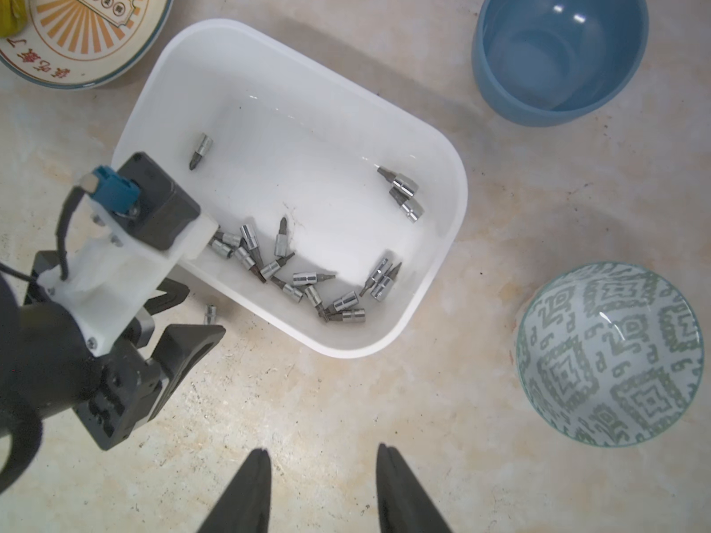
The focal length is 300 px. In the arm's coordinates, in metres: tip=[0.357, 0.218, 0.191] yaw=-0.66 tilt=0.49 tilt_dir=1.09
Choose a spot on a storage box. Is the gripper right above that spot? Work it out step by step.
Storage box: at (462, 198)
Spot straight below the gripper: (344, 345)
Offset right in the image: about 0.080 m
Offset up in the image: about 0.105 m
Image right, in the arm's axes = (cos(yaw), sin(yaw)) = (cos(-0.66), sin(-0.66)) = (0.790, -0.613)
Image up, in the arm's axes = (-sin(yaw), cos(yaw)) = (0.613, 0.790)
Move = offset right * image right + offset up * image up = 0.080 * (0.790, -0.613) + 0.105 * (0.613, 0.790) = (0.128, 0.034) m
Target = tip + move = (0.357, 0.218) + (0.128, 0.034) = (0.485, 0.252) m
Length of the move = sqrt(0.128^2 + 0.034^2) = 0.132 m
Lined up (within 0.02 m)? 0.132 >= 0.02, so no
